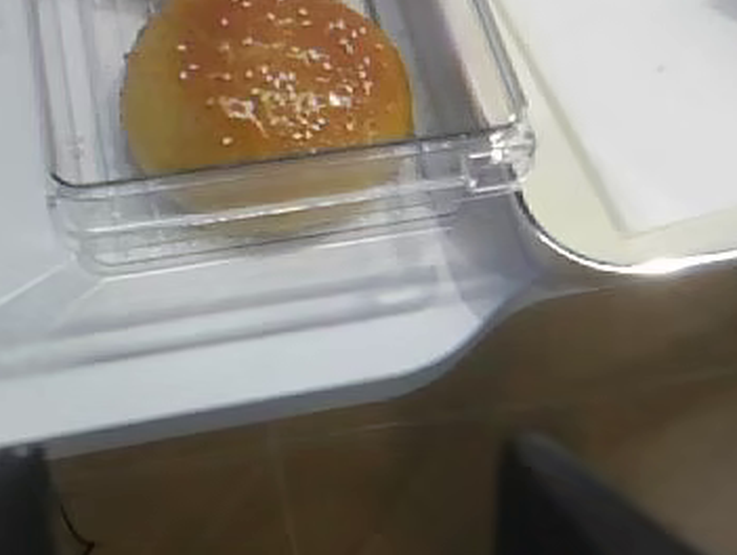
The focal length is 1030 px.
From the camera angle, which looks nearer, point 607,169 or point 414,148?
point 414,148

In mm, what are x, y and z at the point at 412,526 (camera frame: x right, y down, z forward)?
(46, 263, 1088)

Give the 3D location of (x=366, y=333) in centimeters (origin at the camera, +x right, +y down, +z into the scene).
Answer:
(-0.1, 1.7, 31.5)

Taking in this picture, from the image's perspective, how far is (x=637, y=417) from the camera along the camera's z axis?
46.61 inches

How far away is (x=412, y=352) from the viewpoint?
314 millimetres

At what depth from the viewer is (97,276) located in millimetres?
312

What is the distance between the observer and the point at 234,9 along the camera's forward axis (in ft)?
1.068

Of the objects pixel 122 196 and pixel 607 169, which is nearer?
pixel 122 196

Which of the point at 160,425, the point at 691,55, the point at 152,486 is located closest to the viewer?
the point at 160,425

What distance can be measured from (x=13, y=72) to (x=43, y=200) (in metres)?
0.054

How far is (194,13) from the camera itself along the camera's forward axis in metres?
0.326

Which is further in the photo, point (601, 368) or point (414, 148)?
point (601, 368)

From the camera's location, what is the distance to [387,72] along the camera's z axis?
1.091 ft

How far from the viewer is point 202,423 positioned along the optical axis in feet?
0.989

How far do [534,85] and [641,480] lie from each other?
867mm

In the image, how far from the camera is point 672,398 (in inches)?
47.30

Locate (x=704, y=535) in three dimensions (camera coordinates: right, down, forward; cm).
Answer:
(35.4, 27.4, 113.1)

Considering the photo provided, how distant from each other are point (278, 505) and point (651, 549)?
1016 millimetres

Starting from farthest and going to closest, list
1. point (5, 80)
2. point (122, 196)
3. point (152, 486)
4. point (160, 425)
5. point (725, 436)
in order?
1. point (725, 436)
2. point (152, 486)
3. point (5, 80)
4. point (160, 425)
5. point (122, 196)

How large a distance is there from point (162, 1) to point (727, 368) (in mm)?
1008

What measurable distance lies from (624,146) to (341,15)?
4.13 inches

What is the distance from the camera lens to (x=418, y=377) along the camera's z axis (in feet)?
1.034

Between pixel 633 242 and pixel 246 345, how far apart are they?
0.124 metres
